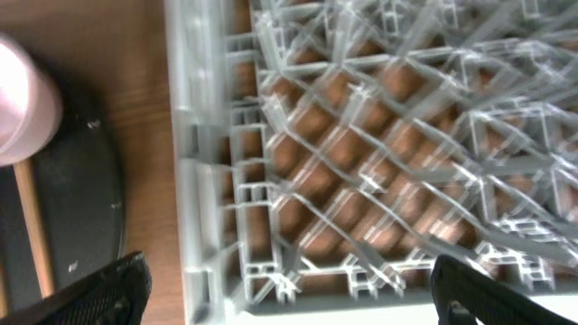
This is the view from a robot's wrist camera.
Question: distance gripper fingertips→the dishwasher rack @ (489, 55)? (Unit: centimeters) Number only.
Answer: 25.7

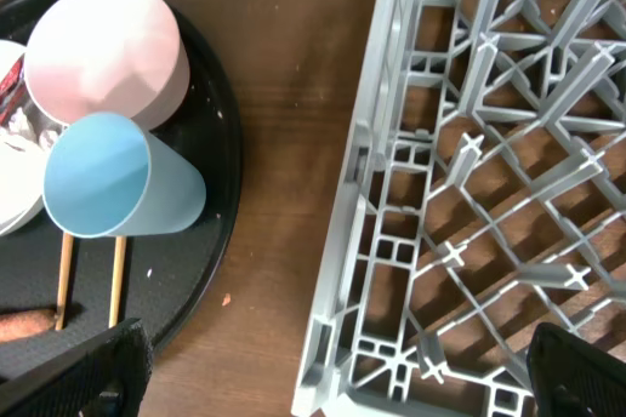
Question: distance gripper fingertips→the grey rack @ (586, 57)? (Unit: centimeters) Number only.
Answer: 18.6

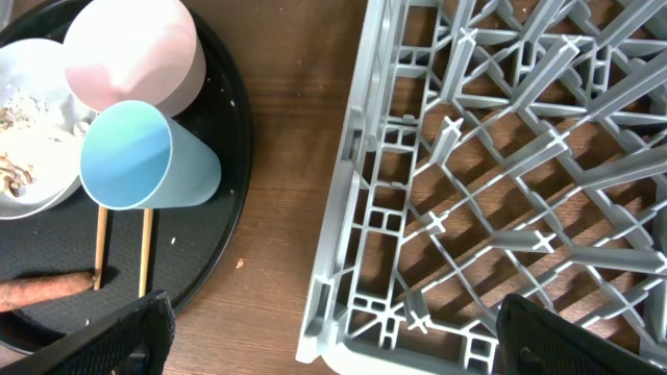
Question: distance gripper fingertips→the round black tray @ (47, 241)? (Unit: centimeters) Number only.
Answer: 37.0

